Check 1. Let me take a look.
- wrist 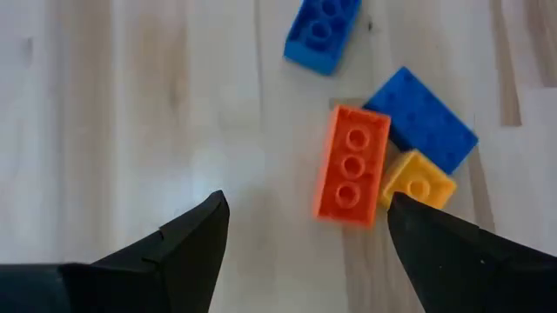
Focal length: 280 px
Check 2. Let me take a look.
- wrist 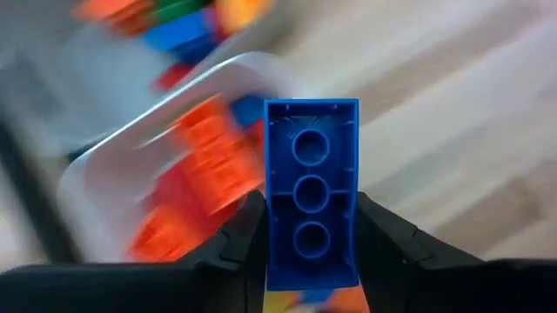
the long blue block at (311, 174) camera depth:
10.0 centimetres
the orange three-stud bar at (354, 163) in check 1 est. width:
3.3 centimetres
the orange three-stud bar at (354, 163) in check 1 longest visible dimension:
6.3 centimetres
